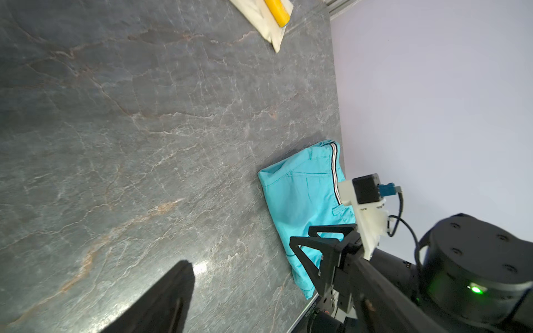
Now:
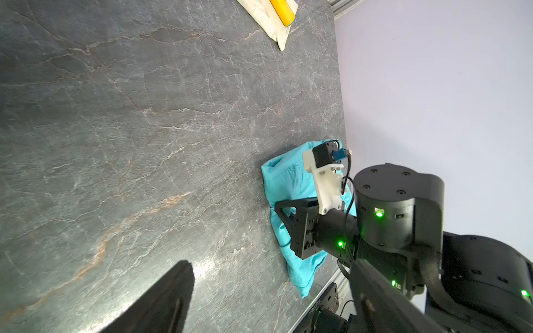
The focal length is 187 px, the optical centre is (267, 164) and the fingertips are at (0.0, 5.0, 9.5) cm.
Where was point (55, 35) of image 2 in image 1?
[35, 38]
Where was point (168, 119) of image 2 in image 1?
[159, 124]
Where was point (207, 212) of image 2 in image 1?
[199, 218]
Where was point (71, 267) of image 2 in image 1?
[55, 281]
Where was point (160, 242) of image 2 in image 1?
[150, 251]
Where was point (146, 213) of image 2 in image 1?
[136, 222]
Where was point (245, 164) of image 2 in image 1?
[239, 168]
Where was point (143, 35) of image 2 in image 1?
[131, 37]
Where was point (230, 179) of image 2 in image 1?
[224, 184]
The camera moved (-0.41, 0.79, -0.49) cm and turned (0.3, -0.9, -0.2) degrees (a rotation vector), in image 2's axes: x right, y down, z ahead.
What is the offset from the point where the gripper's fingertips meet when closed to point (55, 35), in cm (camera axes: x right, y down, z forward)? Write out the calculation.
In image 1: (35, 38)
Lens distortion: small
With the camera's turn undone = (35, 38) rotated by (-0.3, 0.9, 0.2) degrees = (44, 41)
Disparity in x = 44 - 55 = -11 px
Pixels from centre = 44 - 267 = -223 px
Depth = (focal length × move right - pixels from centre × move ahead) / disparity = (187 × (-0.41) - (-223) × (-0.49)) / (-11) = (-76.67 - 109.27) / (-11) = -185.94 / (-11) = 16.9 cm
Right of the camera ≈ -19.4 cm
Down from the camera ≈ -10.9 cm
From the fingertips = (right, down, depth) - fingertips = (-19.4, -10.9, 16.9) - (0.0, 5.0, 9.5) = (-19.4, -15.9, 7.4) cm
Between the fingers? no
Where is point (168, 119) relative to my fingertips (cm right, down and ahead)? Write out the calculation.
In image 1: (159, 124)
Lens distortion: small
With the camera's turn undone = (159, 124) rotated by (-0.3, 0.9, 0.2) degrees = (163, 125)
Disparity in y = 125 - 119 = 6 px, too small to triangulate
Estimated depth ≈ 23.2 cm
Right of the camera ≈ -12.3 cm
Down from the camera ≈ -5.2 cm
From the fingertips = (right, down, depth) - fingertips = (-12.3, -5.2, 23.2) - (0.0, 5.0, 9.5) = (-12.3, -10.2, 13.7) cm
Between the fingers? no
